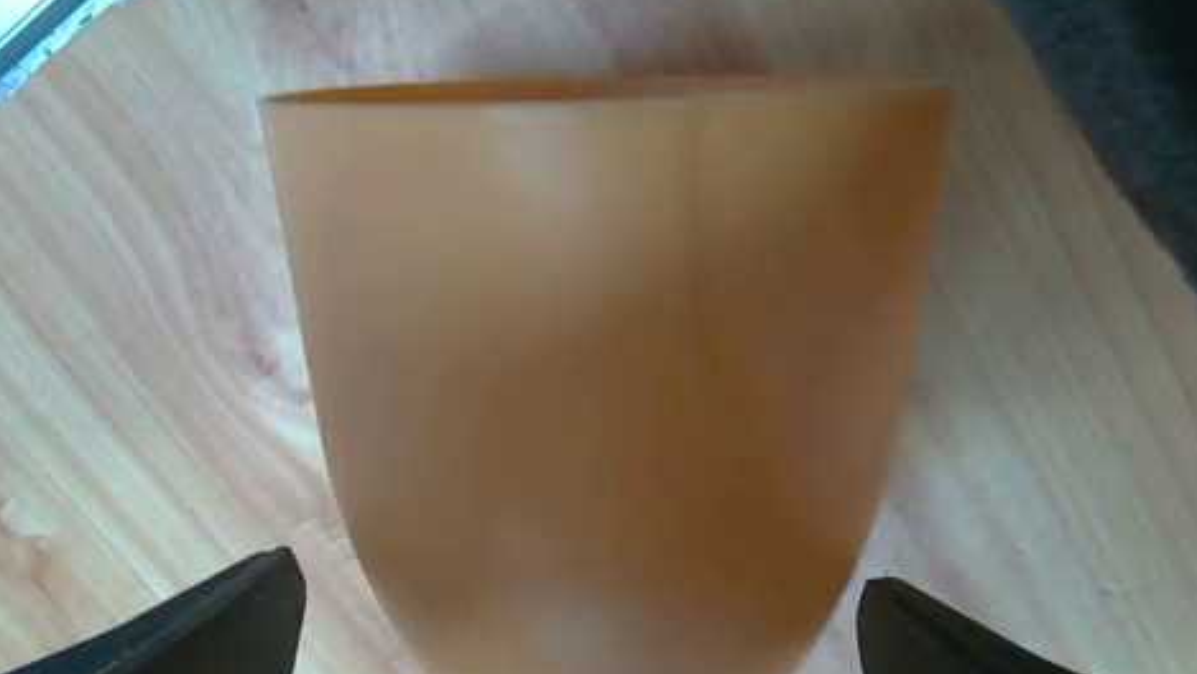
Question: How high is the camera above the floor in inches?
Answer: It's 6.9 inches up.

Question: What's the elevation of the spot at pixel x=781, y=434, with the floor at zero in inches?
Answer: Its height is 2.6 inches.

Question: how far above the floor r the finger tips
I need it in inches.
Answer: The drop is 1.7 inches.

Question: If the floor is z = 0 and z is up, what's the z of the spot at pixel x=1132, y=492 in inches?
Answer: It's 0.0 inches up.

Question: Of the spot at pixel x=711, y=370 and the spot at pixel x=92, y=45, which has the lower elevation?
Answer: The spot at pixel x=92, y=45 is lower.

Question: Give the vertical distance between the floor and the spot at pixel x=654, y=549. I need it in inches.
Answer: It's 2.8 inches up.

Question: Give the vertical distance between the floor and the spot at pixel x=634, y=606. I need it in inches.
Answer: It's 2.8 inches up.

